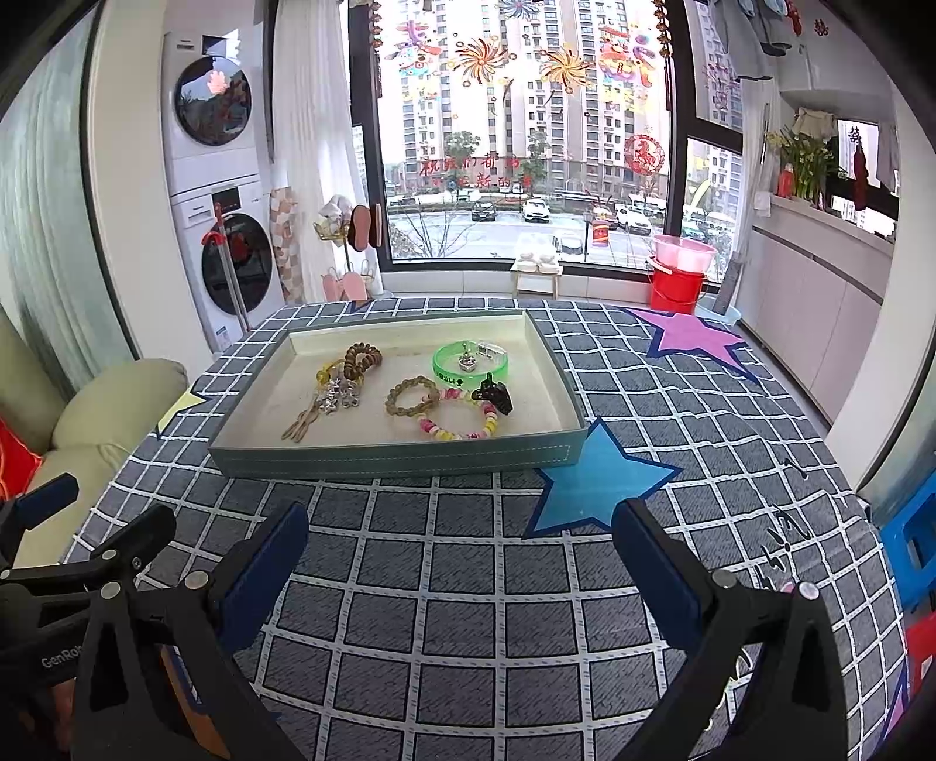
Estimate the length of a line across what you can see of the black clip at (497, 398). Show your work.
Real size ~ 3.5 cm
Edges: (480, 384), (511, 410)
Size in the image = sqrt((511 - 480)**2 + (410 - 384)**2) = 40 px
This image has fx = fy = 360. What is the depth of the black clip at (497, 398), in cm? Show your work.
Depth = focal length * real size / size in the image = 360 * 3.5 / 40 = 31.5 cm
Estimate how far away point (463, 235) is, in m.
1.967
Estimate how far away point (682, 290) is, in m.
1.546
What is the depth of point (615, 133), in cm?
142.9
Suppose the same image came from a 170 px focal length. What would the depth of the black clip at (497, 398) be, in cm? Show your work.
Depth = focal length * real size / size in the image = 170 * 3.5 / 40 = 14.9 cm
